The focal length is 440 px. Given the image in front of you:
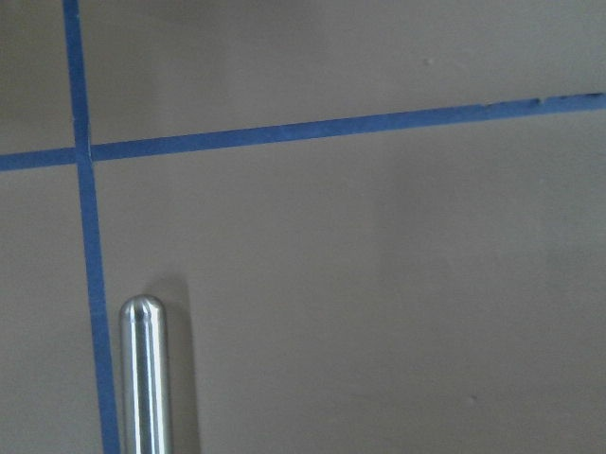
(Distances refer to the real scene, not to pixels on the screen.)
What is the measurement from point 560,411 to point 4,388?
11.52 inches

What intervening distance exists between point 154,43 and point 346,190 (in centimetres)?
13.1

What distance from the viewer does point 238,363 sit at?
23.0 centimetres

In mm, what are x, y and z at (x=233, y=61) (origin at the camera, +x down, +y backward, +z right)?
(-90, -236, -38)

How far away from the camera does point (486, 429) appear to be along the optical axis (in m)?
0.23

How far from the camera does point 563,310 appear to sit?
0.23m

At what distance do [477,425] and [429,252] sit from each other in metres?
0.09

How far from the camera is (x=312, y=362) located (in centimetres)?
23.0

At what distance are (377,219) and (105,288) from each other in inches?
5.86

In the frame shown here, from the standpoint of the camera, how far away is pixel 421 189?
9.19 inches

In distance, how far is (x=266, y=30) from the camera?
0.24 m

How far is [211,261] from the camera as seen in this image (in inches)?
9.10

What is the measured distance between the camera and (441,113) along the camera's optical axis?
235 millimetres

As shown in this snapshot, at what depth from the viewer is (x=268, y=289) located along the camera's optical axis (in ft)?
0.75

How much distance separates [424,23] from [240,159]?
0.12 metres

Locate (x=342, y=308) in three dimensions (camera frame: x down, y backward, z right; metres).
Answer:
(0.042, -0.231, 0.020)

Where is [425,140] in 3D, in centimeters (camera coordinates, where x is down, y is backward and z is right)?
(-4.7, -23.4, 6.5)

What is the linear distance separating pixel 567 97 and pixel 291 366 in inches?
8.06
